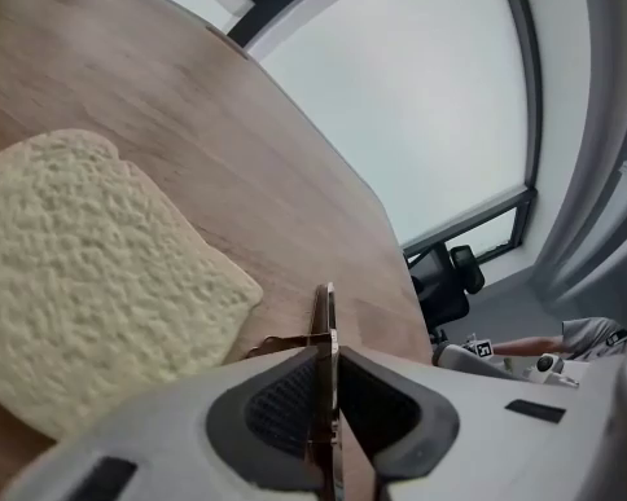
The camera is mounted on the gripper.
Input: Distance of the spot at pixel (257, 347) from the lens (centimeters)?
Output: 11
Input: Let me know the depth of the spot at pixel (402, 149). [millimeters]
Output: 871
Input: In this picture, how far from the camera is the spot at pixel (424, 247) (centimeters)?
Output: 144
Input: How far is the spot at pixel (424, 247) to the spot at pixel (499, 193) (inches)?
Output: 29
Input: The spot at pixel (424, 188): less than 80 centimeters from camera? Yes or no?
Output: No.
